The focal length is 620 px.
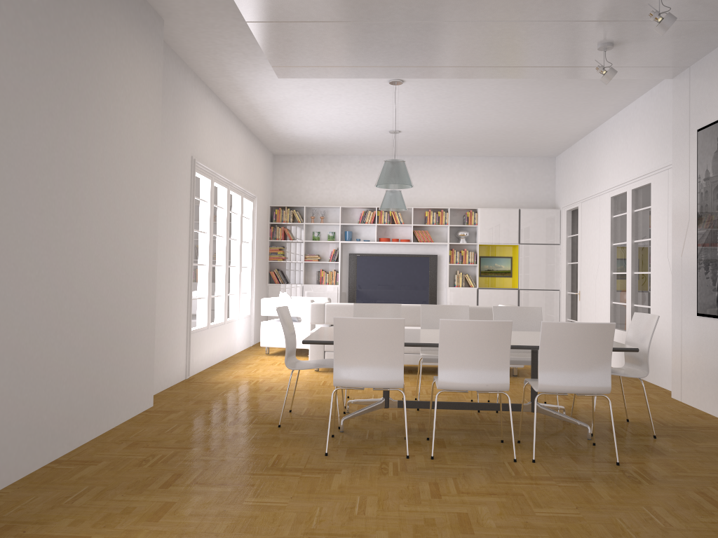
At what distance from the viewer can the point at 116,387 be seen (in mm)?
4810

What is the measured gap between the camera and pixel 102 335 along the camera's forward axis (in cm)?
456

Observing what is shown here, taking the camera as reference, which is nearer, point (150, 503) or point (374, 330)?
point (150, 503)

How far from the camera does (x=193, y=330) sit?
7251mm

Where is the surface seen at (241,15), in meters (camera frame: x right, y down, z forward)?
(-1.04, -2.15, 5.53)

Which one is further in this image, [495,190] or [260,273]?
[495,190]

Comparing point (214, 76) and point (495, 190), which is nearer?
point (214, 76)

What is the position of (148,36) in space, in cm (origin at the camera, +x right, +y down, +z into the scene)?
(-180, -187, 531)

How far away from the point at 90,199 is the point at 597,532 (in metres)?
3.73

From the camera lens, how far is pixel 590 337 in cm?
403

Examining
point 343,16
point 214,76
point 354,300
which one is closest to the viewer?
point 343,16

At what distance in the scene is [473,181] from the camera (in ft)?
38.7

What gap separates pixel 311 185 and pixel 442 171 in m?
2.52

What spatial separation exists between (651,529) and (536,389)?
1.27 m

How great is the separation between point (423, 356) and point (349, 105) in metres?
4.09

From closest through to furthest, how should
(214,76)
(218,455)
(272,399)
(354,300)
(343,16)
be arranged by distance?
(218,455), (343,16), (272,399), (214,76), (354,300)

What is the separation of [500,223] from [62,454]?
8.82 metres

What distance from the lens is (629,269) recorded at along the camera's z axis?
8.04m

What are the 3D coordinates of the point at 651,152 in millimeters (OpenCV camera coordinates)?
(3485, -1235, 7401)

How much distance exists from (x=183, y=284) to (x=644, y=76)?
17.7 feet

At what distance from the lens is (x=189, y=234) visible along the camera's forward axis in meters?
7.04

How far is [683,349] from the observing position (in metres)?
6.17

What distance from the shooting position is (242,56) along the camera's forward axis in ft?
21.6
